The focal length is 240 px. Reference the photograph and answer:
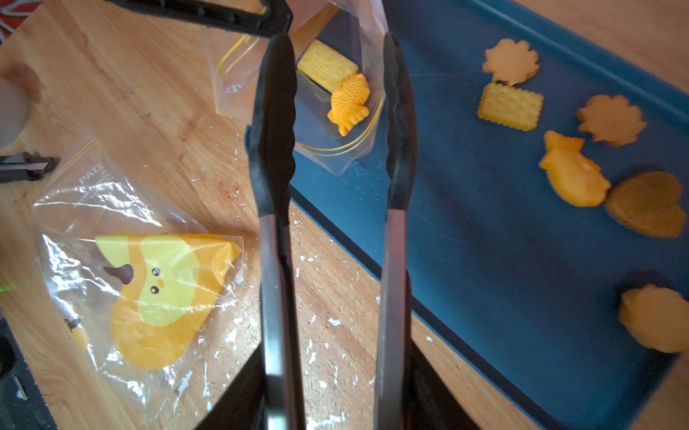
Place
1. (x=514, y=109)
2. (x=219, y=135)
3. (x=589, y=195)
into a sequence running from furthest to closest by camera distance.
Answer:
(x=219, y=135) > (x=514, y=109) > (x=589, y=195)

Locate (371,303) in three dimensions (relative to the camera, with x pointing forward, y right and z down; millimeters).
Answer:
(219, 31, 79)

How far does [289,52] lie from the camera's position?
0.333ft

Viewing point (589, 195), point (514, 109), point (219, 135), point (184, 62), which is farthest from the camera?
point (184, 62)

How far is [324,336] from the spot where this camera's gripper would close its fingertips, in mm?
137

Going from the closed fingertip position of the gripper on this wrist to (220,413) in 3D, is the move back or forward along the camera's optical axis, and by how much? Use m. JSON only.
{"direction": "back", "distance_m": 0.042}

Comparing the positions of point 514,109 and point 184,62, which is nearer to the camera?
point 514,109

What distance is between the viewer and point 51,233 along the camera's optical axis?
8.22 inches

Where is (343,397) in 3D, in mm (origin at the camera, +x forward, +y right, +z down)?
(209, 5, 152)

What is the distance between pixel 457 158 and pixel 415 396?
0.20 m

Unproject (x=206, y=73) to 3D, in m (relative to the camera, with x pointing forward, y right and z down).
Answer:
(0.284, -0.154, -0.149)

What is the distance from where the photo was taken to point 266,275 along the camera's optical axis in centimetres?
7.2

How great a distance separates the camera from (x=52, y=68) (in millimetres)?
320

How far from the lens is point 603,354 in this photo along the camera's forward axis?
18.5cm

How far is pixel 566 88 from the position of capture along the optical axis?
8.65 inches

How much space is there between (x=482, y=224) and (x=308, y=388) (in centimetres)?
20.4

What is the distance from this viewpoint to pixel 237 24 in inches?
4.97

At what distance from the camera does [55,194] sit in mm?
217

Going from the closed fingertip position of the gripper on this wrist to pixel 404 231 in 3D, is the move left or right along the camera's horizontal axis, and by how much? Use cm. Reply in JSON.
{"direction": "right", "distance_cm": 2.1}

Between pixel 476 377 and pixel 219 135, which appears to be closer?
pixel 476 377

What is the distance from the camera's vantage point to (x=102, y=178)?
219 millimetres

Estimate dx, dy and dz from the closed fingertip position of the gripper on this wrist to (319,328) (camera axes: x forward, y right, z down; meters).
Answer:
(0.126, -0.017, 0.051)

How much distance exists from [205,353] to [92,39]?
0.40m

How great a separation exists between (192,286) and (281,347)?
19.4 centimetres

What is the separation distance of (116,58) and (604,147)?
53.9cm

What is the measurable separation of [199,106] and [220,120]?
0.03m
